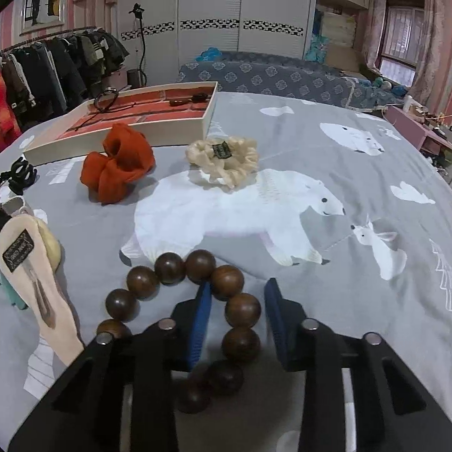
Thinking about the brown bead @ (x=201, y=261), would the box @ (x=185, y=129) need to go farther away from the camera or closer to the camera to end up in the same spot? closer
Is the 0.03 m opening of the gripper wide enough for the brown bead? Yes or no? yes
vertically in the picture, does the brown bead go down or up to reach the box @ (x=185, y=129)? up
